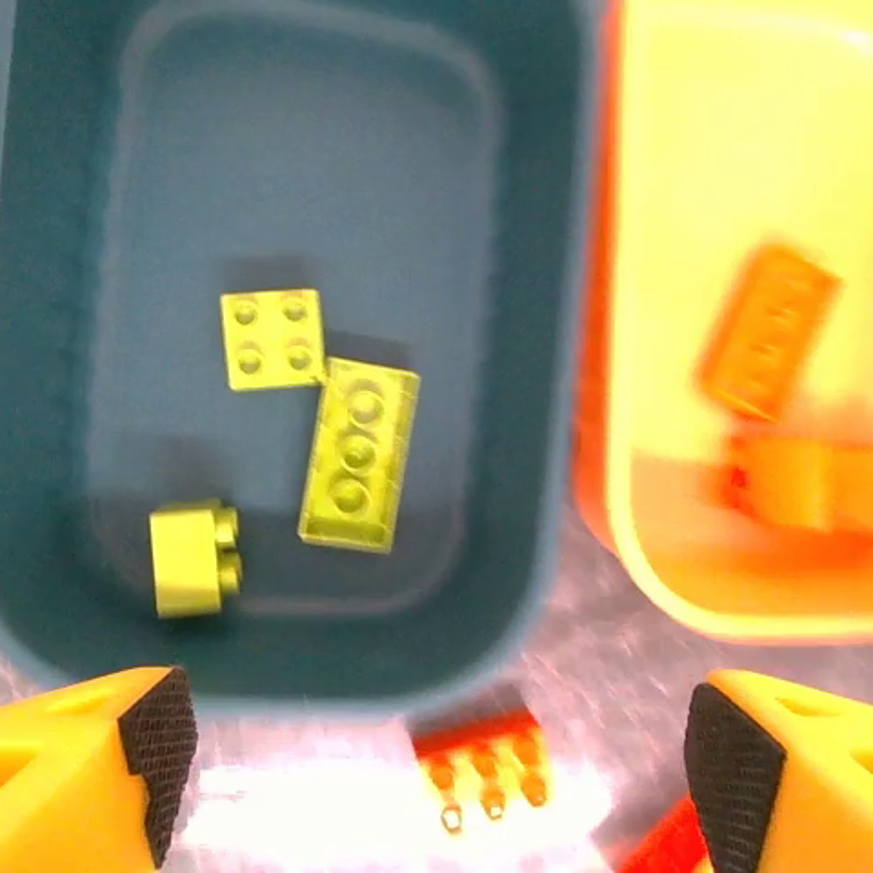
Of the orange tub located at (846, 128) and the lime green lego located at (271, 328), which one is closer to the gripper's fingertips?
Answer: lime green lego
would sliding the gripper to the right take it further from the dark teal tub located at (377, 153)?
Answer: Yes
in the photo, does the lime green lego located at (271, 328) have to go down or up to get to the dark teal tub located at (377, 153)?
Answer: up
